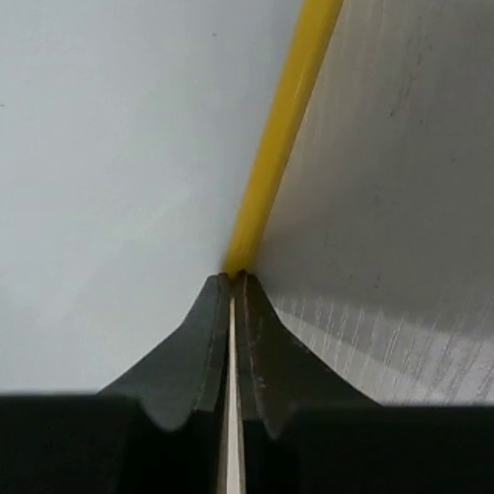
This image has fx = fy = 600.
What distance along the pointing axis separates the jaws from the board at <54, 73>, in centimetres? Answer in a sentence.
For the fingertips to be even with the board at <54, 73>, the arm must advance 5.1 centimeters.
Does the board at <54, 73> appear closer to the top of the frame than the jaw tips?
Yes.
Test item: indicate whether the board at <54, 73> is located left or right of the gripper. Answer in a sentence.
In this image, the board at <54, 73> sits on the gripper's left.
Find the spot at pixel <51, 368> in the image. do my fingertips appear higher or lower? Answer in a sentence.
In the image, the fingertips appear higher than the spot at pixel <51, 368>.
